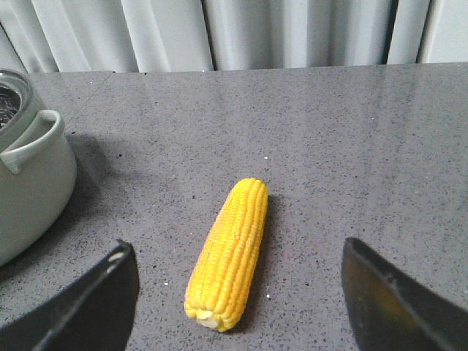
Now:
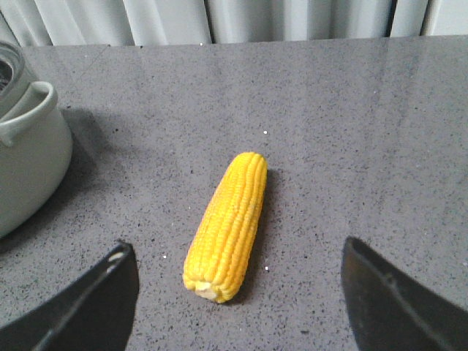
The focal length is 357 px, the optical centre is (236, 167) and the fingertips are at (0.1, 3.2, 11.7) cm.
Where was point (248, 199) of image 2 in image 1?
[250, 225]
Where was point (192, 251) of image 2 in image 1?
[194, 279]
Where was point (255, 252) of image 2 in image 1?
[256, 279]
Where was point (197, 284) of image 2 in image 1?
[198, 313]
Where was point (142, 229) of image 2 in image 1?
[144, 256]
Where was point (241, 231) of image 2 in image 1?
[242, 259]
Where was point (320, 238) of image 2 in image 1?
[321, 265]
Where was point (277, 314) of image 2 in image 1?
[279, 344]
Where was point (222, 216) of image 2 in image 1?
[223, 242]
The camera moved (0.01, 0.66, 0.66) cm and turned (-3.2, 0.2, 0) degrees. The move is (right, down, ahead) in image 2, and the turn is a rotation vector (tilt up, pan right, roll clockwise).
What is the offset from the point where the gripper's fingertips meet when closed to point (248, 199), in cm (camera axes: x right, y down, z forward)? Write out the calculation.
Match in image 1: (250, 225)
Lens distortion: small
Without the rotation = (250, 225) rotated by (3.2, -0.2, 0) degrees = (249, 205)
Disparity in y = 205 - 199 = 6 px, too small to triangulate
Estimated depth ≈ 32.6 cm
Right of the camera = (x - centre x) * depth / focal length = (248 - 236) * 32.6 / 357 = 1.1 cm
Down from the camera = (y - centre y) * depth / focal length = (199 - 167) * 32.6 / 357 = 2.9 cm
From the fingertips = (right, down, depth) - fingertips = (1.1, 2.9, 32.6) - (0.1, 3.2, 11.7) = (1.0, -0.3, 20.9) cm
Between the fingers? no
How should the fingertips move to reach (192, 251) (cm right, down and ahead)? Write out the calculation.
Match in image 1: (194, 279)
Lens distortion: small
Without the rotation = (194, 279) rotated by (3.2, -0.2, 0) degrees = (193, 257)
Disparity in y = 257 - 251 = 6 px, too small to triangulate
Estimated depth ≈ 29.2 cm
Right of the camera = (x - centre x) * depth / focal length = (192 - 236) * 29.2 / 357 = -3.6 cm
Down from the camera = (y - centre y) * depth / focal length = (251 - 167) * 29.2 / 357 = 6.9 cm
From the fingertips = (right, down, depth) - fingertips = (-3.6, 6.9, 29.2) - (0.1, 3.2, 11.7) = (-3.7, 3.7, 17.5) cm
Between the fingers? no
